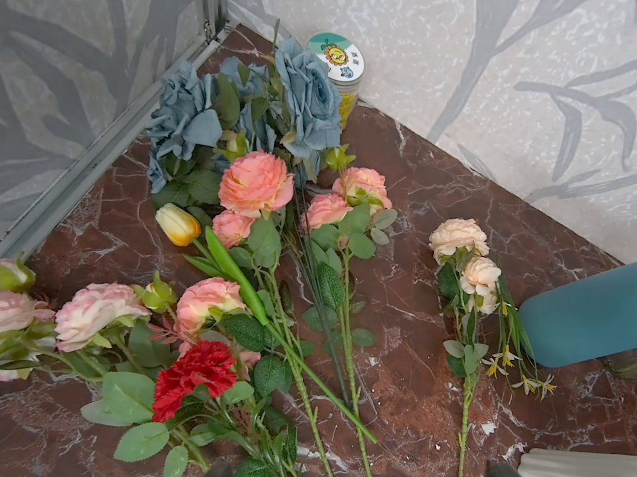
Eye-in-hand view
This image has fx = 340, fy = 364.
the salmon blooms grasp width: 6.7 centimetres
